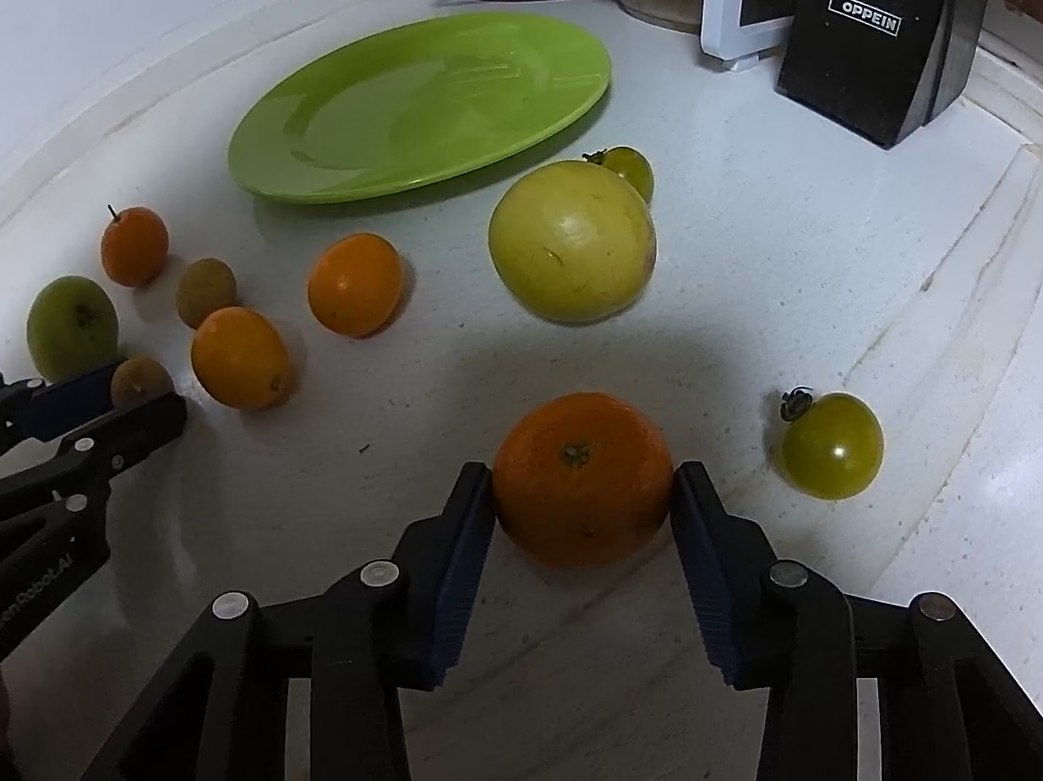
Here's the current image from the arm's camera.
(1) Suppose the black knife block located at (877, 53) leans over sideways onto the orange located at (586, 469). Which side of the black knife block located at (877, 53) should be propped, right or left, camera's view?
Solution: Left
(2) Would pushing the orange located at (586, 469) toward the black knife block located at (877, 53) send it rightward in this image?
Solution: Yes
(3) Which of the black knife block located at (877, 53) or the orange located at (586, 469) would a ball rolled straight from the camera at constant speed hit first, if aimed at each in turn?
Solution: The orange
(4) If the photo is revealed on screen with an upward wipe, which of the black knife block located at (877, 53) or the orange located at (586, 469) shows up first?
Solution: The orange
